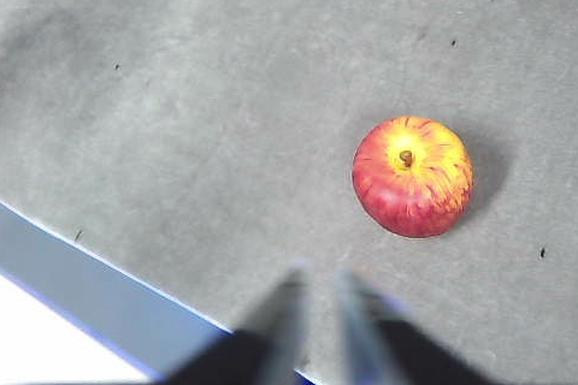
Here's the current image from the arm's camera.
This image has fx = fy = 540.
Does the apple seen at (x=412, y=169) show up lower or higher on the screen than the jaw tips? higher
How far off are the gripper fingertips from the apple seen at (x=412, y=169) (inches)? approx. 7 inches
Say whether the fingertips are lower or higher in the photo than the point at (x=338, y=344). higher
